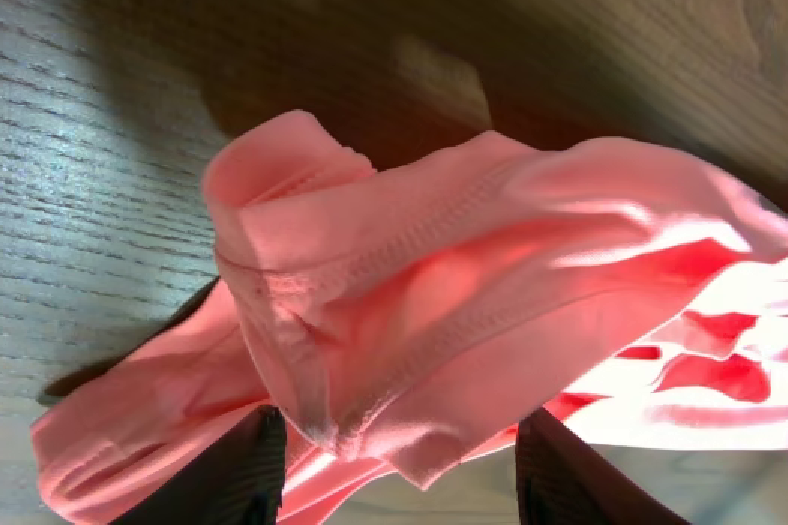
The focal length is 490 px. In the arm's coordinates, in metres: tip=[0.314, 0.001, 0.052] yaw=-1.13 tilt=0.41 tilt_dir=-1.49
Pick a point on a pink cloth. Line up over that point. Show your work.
Pink cloth: at (488, 282)
Spot straight below the gripper: (385, 425)
Offset right in the image ≈ 0.031 m
Offset up in the image ≈ 0.015 m
Image right, in the arm's axes = (cos(yaw), sin(yaw)) = (cos(-1.13), sin(-1.13)) = (0.427, -0.904)
Image up, in the arm's axes = (-sin(yaw), cos(yaw)) = (0.904, 0.427)
Move = offset right × image right + offset up × image up = 0.031 × (0.427, -0.904) + 0.015 × (0.904, 0.427) = (0.027, -0.022) m
New position = tip + move = (0.314, 0.001) + (0.027, -0.022) = (0.341, -0.021) m
Distance to move = √(0.027² + (-0.022)²) = 0.035 m
Lined up before the move (within 0.02 m)? 0.035 ≥ 0.02, so no
